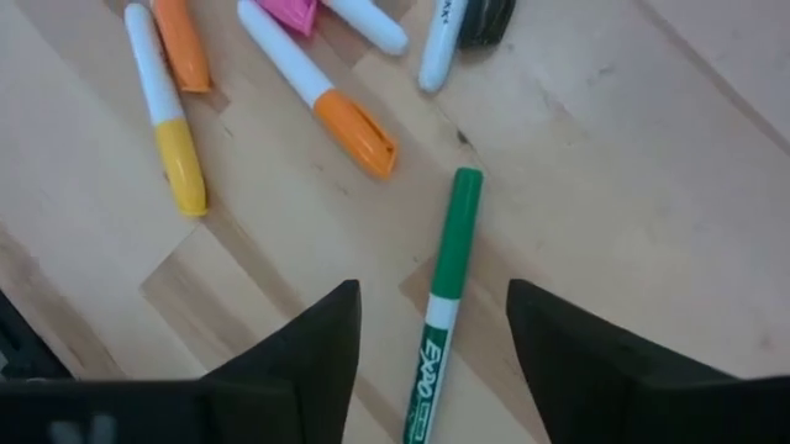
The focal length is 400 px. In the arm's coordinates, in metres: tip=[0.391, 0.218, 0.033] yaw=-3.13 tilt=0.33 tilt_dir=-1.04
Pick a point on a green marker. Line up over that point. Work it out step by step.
Green marker: pixel (446, 290)
Spot straight below the gripper: (442, 268)
Offset right in the picture ~ 0.001 m
Offset up in the picture ~ -0.007 m
Picture right, in the arm's axes = (cos(yaw), sin(yaw)) = (cos(-3.13), sin(-3.13)) = (-1.000, -0.012)
Picture up, in the arm's axes = (-sin(yaw), cos(yaw)) = (0.012, -1.000)
Move = offset right * picture right + offset up * picture up = 0.001 * (-1.000, -0.012) + (-0.007) * (0.012, -1.000) = (-0.001, 0.007) m
Target = tip + move = (0.391, 0.218) + (-0.001, 0.007) = (0.390, 0.225) m
Length of the move = sqrt((-0.001)**2 + 0.007**2) = 0.007 m
Lined up before moving (within 0.02 m)? 0.007 < 0.02, so yes
